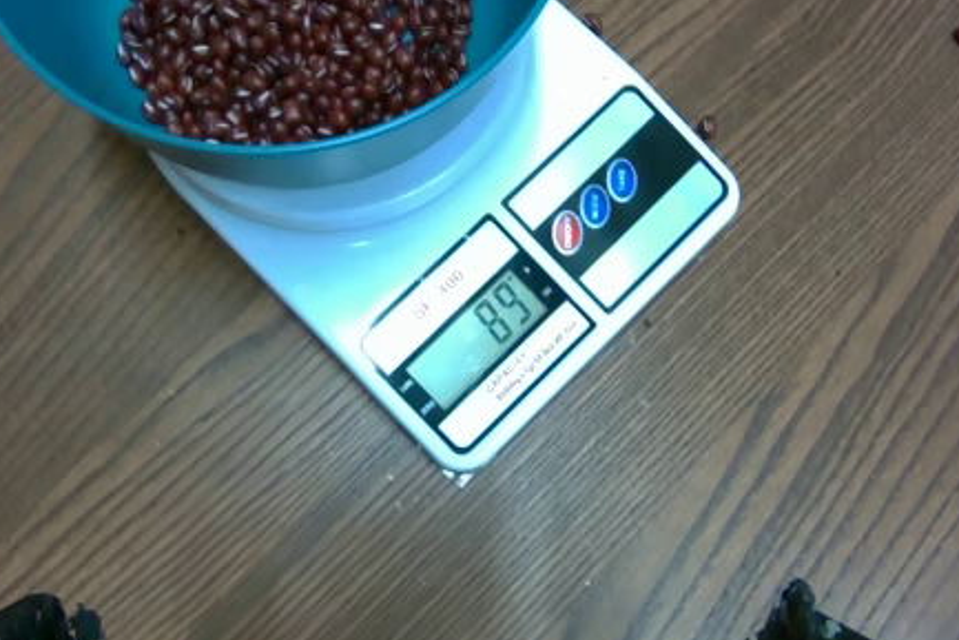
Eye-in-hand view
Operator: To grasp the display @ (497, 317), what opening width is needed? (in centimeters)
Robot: 2.1cm
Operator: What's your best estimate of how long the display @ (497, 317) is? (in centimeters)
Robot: 5.1cm
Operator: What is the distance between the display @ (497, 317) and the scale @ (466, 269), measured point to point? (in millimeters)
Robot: 20mm
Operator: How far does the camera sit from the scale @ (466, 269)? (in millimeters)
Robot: 255mm
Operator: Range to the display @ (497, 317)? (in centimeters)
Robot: 25.4cm
